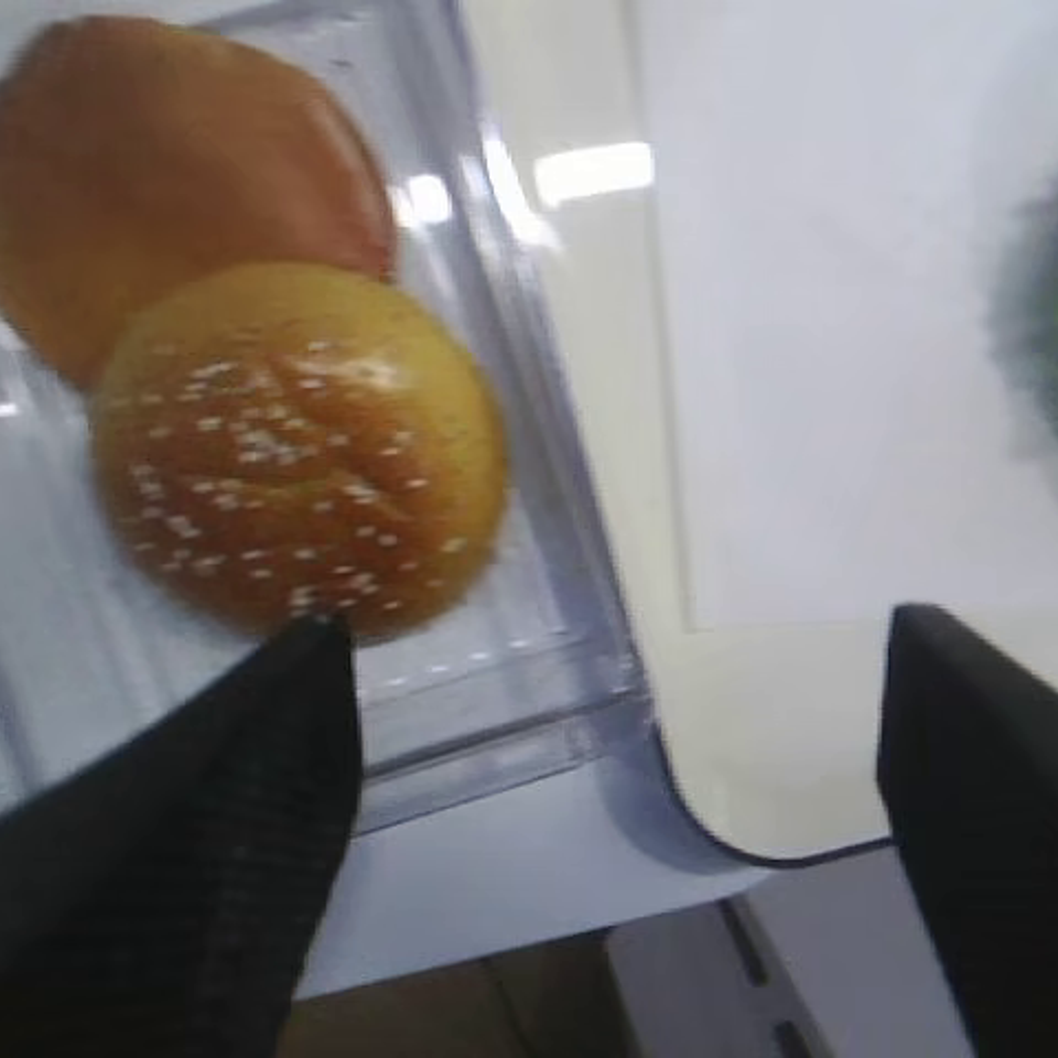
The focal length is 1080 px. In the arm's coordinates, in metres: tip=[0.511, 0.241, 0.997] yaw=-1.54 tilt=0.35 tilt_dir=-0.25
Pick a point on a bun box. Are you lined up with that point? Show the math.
Bun box: pixel (534, 640)
Spot straight below the gripper: (549, 561)
Offset right in the picture ≈ -0.004 m
Offset up in the picture ≈ -0.021 m
Picture right, in the arm's axes = (cos(yaw), sin(yaw)) = (cos(-1.54), sin(-1.54)) = (0.031, -1.000)
Picture up, in the arm's axes = (-sin(yaw), cos(yaw)) = (1.000, 0.031)
Move = offset right × picture right + offset up × picture up = -0.004 × (0.031, -1.000) + (-0.021) × (1.000, 0.031) = (-0.021, 0.003) m
Goal = tip + move = (0.511, 0.241) + (-0.021, 0.003) = (0.490, 0.244) m
Distance to move = √((-0.021)² + 0.003²) = 0.021 m
Lined up (within 0.02 m)? 0.021 ≥ 0.02, so no
